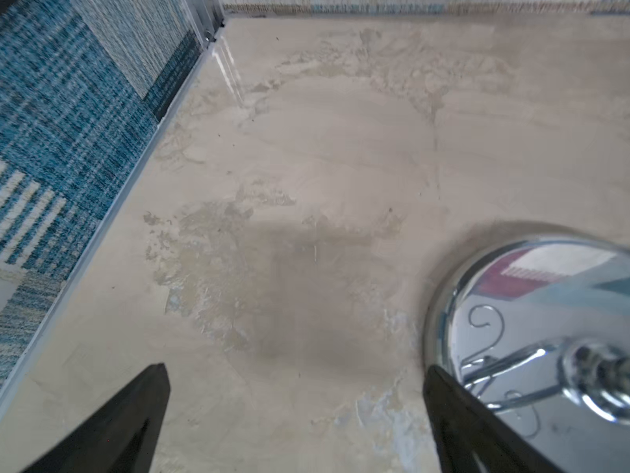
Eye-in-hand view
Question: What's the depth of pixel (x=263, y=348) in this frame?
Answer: Approx. 17.4 cm.

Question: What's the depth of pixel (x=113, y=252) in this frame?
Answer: Approx. 21.1 cm.

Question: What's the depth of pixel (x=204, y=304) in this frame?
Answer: Approx. 18.8 cm.

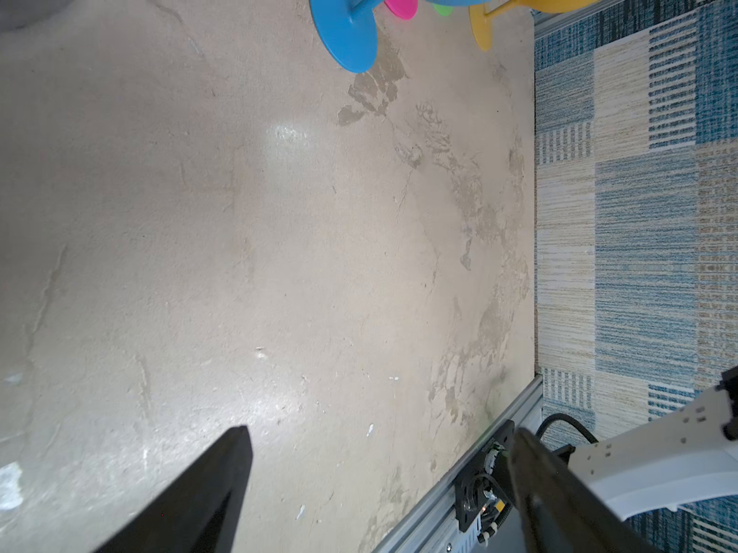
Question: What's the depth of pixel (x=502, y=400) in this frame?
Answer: Approx. 53.4 cm.

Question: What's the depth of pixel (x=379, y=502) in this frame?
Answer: Approx. 30.6 cm.

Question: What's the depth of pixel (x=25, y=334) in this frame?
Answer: Approx. 13.6 cm.

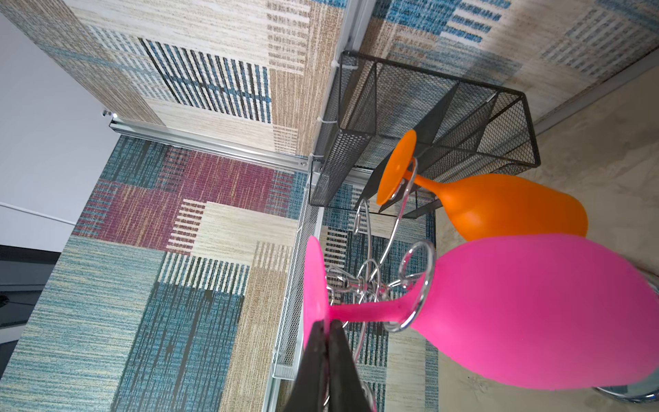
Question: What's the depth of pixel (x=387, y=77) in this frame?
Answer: Approx. 41.4 cm.

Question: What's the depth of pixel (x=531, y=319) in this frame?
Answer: Approx. 10.6 cm.

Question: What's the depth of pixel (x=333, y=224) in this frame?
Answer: Approx. 69.4 cm.

